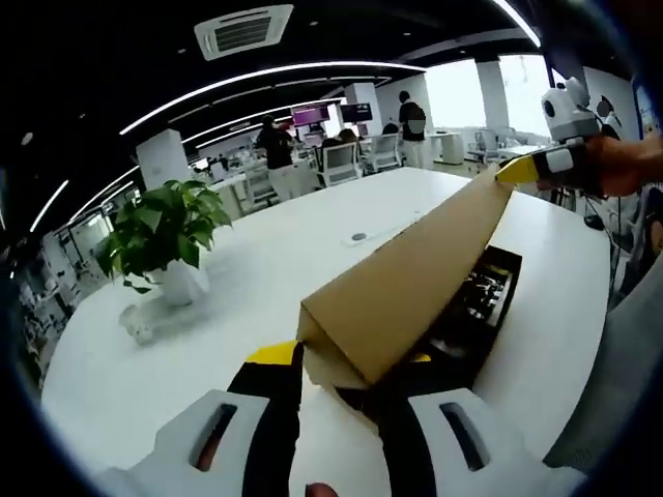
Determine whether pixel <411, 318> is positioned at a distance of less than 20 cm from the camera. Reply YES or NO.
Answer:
YES.
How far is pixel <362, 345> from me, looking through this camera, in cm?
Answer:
The camera is 6.9 cm from pixel <362, 345>.
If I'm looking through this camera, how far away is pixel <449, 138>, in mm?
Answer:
Around 3828 mm.
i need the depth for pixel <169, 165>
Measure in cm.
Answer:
360.9 cm, roughly.
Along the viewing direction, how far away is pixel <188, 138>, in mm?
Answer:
About 4397 mm.
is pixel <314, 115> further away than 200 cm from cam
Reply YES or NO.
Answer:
YES.
